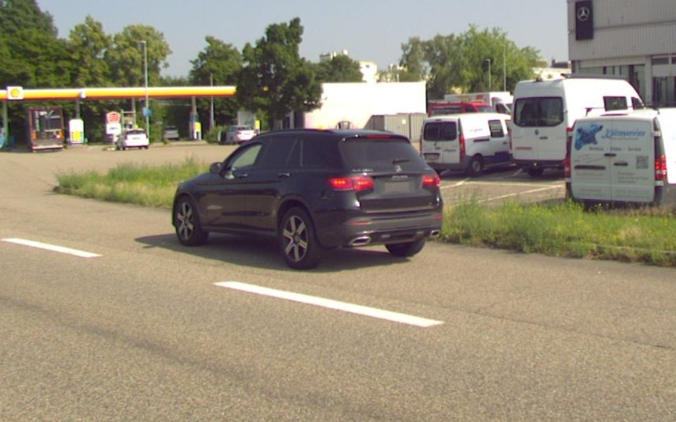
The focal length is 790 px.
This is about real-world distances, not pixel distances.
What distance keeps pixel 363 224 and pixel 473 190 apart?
1.30 meters

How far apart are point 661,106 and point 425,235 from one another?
7.85 m

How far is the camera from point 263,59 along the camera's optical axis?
62480mm

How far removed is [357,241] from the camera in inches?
336

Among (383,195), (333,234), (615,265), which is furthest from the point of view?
(615,265)

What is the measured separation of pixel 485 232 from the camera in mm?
8873

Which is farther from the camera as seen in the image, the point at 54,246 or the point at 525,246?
the point at 54,246

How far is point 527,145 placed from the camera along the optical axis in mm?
20258

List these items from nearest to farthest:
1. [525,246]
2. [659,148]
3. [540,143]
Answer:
[525,246], [659,148], [540,143]

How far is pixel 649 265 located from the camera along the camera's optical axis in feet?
30.9

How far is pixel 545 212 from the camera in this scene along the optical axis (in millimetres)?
11459

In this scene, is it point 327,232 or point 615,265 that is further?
point 615,265

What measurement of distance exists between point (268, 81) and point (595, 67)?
26.8m

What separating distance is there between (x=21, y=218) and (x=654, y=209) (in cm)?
1293

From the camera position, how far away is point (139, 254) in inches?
449

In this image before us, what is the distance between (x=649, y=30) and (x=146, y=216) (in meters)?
37.0

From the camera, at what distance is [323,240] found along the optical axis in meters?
9.03

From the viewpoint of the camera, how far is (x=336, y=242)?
8786 millimetres

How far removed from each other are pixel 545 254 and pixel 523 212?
0.75 metres

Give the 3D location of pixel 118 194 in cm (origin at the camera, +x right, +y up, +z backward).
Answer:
(-552, 46, -2084)

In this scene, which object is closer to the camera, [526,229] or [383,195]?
[383,195]

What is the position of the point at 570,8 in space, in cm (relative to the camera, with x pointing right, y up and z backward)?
(1497, 1259, -4856)

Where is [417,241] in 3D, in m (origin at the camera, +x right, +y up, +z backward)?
(0.85, -0.30, -8.25)
